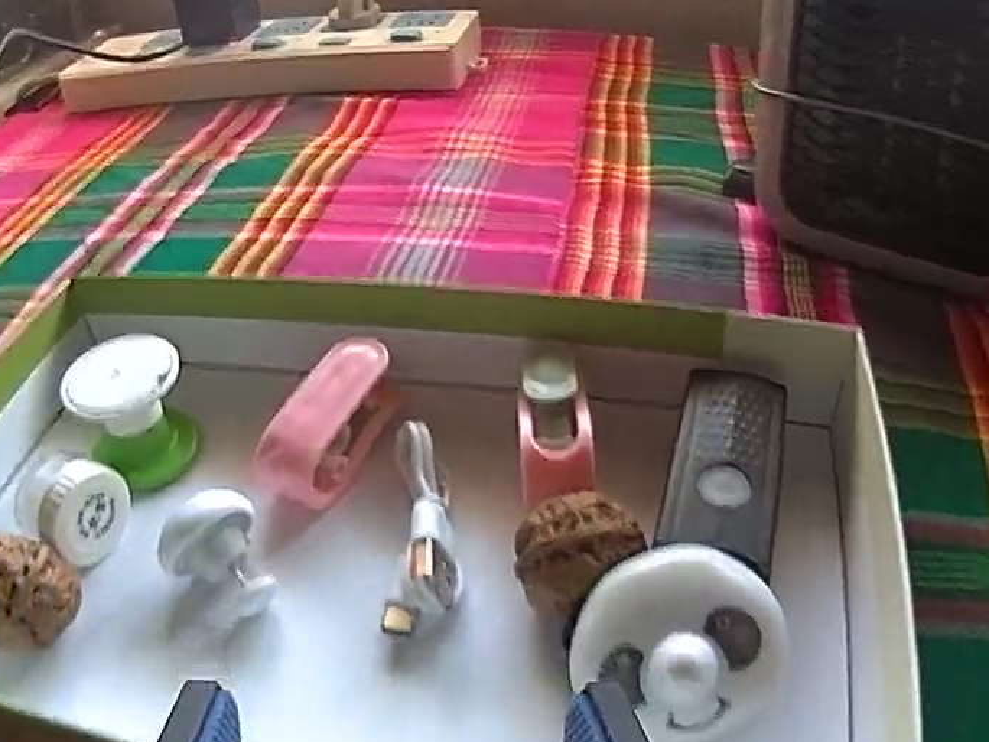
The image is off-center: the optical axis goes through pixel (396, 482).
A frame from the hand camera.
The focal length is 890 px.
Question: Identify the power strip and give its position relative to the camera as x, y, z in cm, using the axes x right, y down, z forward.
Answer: (1.4, -22.5, 42.5)

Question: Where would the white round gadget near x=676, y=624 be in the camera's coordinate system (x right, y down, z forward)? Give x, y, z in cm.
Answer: (5.6, 2.8, 16.7)

